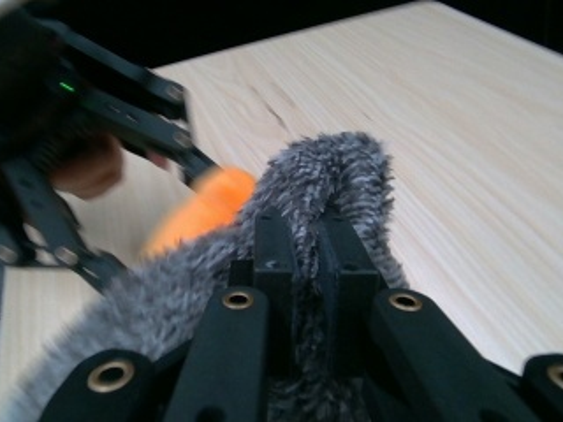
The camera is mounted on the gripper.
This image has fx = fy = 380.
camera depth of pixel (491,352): 22.5 centimetres
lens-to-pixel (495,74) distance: 43.6 centimetres
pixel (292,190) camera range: 10.9 centimetres
